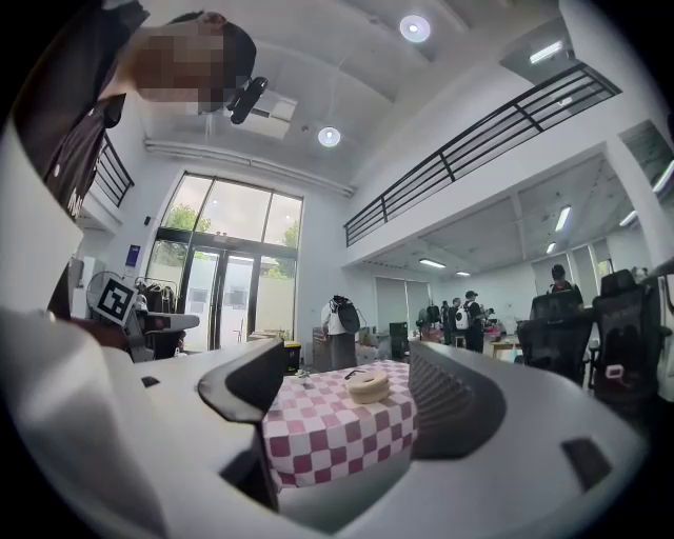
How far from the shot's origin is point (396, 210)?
2.942 m

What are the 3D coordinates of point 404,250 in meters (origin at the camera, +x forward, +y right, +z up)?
(3.736, 1.537, 0.367)

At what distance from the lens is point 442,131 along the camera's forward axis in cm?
209.6

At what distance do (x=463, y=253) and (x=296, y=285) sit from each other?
4.524 m

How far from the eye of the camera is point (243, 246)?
11.088ft

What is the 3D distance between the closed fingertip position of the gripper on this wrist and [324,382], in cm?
98.5

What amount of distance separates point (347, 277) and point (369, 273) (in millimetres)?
810

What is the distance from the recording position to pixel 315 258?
13.174 ft

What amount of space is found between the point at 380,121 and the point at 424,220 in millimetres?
3303

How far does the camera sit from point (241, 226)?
3.516 m

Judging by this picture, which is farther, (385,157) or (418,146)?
(385,157)

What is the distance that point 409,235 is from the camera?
248.6 cm

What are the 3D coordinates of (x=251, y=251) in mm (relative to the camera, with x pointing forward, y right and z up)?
(3461, -2164, 330)

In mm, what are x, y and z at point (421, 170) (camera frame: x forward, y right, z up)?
(2534, 1487, 1781)

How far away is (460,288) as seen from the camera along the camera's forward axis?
5.513 m

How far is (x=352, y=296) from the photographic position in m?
4.250

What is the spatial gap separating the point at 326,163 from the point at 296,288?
4.069m

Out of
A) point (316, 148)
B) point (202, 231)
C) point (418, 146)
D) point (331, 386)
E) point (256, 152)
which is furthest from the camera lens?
point (316, 148)

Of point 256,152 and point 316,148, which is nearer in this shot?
point 256,152

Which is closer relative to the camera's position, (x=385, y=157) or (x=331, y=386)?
(x=331, y=386)

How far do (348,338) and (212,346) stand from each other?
289.3cm

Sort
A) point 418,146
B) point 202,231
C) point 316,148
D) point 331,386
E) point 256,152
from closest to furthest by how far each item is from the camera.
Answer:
point 331,386
point 418,146
point 202,231
point 256,152
point 316,148

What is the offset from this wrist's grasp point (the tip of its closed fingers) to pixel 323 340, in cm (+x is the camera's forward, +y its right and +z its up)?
(265.0, -33.4, -134.7)

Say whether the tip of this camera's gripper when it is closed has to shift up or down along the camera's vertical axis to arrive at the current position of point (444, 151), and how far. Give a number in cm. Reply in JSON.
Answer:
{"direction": "up", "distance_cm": 198.7}

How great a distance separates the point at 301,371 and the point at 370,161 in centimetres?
451.5

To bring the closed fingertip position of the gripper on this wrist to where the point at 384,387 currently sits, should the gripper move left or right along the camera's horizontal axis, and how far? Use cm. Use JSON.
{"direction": "right", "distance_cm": 21.0}

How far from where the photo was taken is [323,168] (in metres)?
4.569
